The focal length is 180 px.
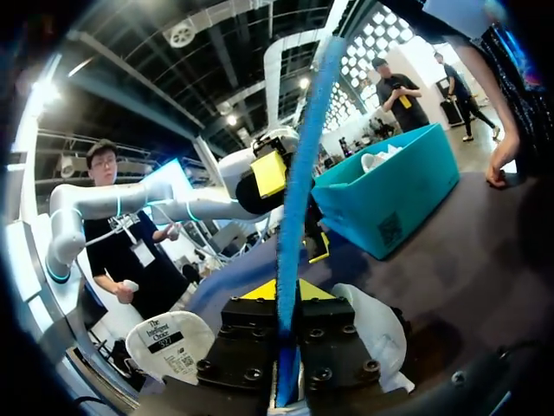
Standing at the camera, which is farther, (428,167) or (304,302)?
(428,167)

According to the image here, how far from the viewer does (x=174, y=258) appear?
2.989m

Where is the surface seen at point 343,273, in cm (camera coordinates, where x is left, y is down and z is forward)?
(-9.8, 11.0, 31.0)

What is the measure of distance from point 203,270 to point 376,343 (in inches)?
170.22

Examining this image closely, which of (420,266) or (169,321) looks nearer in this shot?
(169,321)

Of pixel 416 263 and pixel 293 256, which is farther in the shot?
pixel 416 263

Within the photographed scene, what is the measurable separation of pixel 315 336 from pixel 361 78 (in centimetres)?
737.8

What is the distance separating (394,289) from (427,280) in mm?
49

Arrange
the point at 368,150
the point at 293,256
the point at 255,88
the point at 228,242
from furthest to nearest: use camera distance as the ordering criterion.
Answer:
the point at 255,88 → the point at 228,242 → the point at 368,150 → the point at 293,256

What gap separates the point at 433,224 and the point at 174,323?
15.17 inches

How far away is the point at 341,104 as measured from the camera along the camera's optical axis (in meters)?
6.370

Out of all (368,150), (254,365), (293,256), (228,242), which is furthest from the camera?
(228,242)

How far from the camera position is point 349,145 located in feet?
21.772

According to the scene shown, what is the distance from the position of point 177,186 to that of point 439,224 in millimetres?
2042

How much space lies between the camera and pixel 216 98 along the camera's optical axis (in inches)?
189.35

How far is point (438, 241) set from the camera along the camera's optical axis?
21.2 cm

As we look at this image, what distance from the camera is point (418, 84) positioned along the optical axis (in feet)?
10.258

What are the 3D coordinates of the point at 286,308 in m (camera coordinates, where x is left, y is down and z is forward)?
(0.001, 0.044, 0.077)

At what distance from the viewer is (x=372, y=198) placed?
0.252 metres

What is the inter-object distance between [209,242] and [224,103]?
4913 mm

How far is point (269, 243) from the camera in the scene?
77.7 cm

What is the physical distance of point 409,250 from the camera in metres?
0.245

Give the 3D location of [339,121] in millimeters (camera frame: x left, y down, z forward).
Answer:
(-2073, -3749, 6629)
